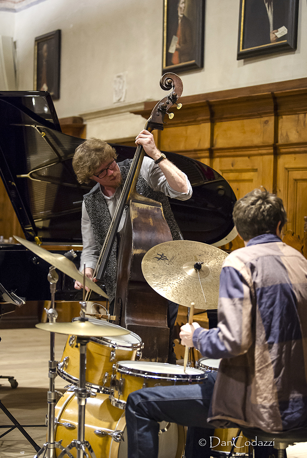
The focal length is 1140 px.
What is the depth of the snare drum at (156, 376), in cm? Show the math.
Opposite edges: (110, 403), (203, 372)
Actual size ≈ 36.8 cm
Size in pixels = √((203 − 110)² + (403 − 372)²) = 98 px
Distance from the camera = focal length × actual size ÷ size in pixels = 1140 × 36.8 ÷ 98 = 428.1 cm
